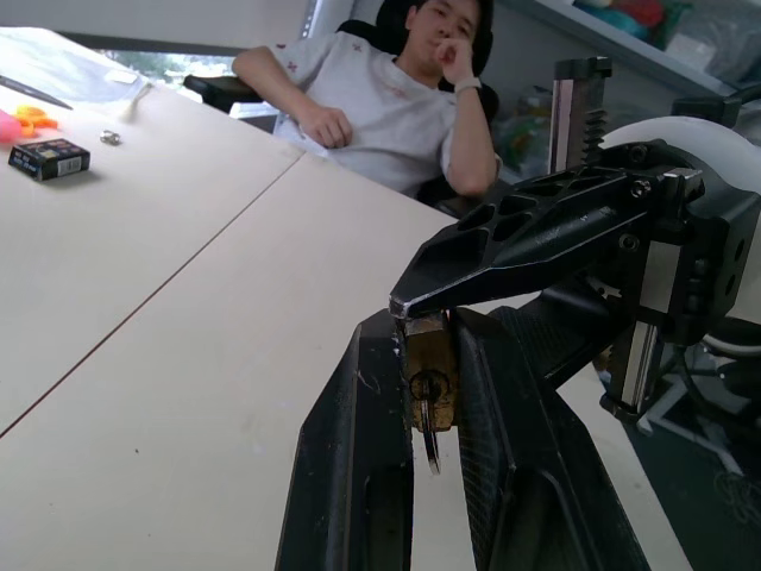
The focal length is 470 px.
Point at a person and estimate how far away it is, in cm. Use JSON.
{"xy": [394, 95], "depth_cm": 103.0}
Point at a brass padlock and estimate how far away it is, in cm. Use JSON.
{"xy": [429, 362], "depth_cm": 8.8}
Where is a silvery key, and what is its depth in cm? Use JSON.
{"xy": [427, 437], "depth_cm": 9.3}
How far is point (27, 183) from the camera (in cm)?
34.3
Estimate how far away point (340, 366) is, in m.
0.077
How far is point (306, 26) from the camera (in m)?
1.454
